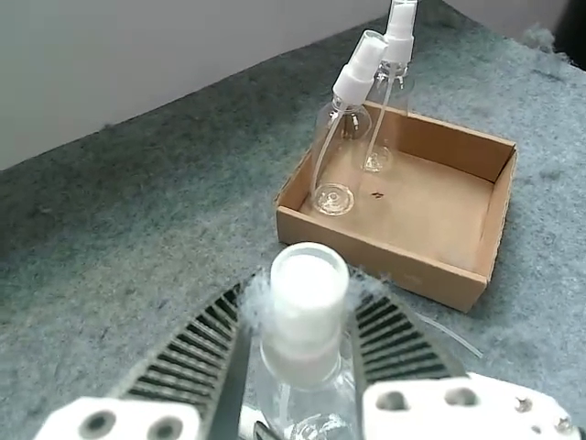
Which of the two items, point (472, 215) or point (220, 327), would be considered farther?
point (472, 215)

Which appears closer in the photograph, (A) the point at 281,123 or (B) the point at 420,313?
(B) the point at 420,313

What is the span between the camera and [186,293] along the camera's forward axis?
0.305 m

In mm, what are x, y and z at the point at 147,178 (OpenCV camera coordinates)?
(-132, -36, 377)

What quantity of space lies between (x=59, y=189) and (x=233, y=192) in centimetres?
15.3

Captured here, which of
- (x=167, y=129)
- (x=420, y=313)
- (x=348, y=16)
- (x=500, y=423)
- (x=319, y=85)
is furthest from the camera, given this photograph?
(x=348, y=16)

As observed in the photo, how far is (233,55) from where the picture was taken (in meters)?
0.467

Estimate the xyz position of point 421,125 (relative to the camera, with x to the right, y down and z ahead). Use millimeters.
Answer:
(116, -83, 372)

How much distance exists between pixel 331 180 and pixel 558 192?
0.203 meters

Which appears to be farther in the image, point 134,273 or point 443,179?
point 443,179

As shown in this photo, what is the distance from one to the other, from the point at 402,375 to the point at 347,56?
19.20 inches

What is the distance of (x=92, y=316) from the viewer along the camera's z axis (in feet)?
0.961

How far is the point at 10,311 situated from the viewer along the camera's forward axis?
0.294 metres

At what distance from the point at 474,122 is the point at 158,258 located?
1.120 ft

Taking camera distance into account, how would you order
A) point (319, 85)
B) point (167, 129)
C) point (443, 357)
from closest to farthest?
1. point (443, 357)
2. point (167, 129)
3. point (319, 85)

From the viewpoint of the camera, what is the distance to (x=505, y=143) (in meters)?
0.349

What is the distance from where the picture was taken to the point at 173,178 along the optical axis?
37.8 centimetres

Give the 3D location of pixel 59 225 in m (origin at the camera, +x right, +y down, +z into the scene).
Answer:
(-0.193, 0.006, 0.343)

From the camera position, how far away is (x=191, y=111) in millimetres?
437

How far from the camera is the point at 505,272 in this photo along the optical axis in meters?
0.321

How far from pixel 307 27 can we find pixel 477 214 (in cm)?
31.2

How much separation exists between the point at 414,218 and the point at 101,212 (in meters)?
0.266

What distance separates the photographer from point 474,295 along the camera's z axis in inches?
10.92
